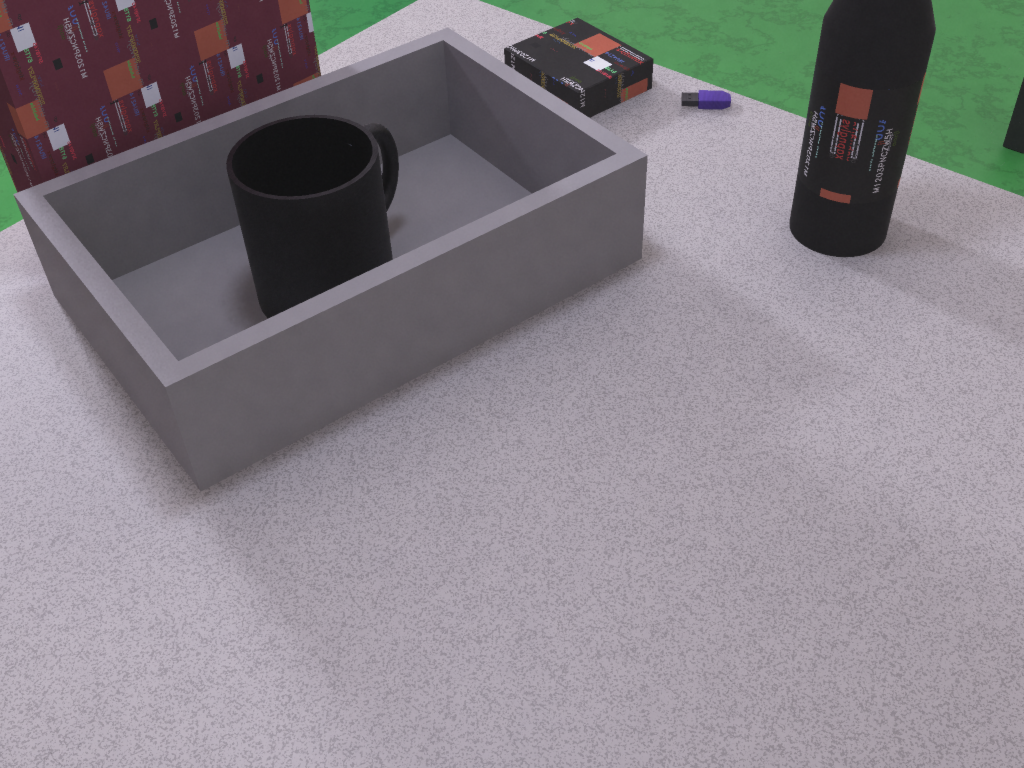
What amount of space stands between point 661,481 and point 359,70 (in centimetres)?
34.2

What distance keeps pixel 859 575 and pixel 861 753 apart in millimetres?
91

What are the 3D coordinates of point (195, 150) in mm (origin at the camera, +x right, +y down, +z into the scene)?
(-191, -141, 699)

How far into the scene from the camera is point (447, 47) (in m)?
0.77

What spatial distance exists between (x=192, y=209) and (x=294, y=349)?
0.19 metres

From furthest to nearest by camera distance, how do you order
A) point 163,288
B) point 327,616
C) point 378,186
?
1. point 163,288
2. point 378,186
3. point 327,616

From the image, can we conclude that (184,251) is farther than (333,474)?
Yes

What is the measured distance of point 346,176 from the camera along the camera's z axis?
2.251 feet

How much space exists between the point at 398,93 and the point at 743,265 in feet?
0.84

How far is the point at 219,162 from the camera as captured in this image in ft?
2.34

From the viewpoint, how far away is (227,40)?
28.15 inches

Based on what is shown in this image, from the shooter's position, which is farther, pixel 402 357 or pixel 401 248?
pixel 401 248

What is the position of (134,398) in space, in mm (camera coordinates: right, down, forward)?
(-206, 8, 633)

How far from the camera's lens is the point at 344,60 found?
90.4 centimetres

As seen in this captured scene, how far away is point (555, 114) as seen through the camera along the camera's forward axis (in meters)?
0.70

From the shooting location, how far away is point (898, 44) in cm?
61.3

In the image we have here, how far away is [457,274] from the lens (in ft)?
2.04

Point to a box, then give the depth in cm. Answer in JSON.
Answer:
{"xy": [582, 66], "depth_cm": 83.5}
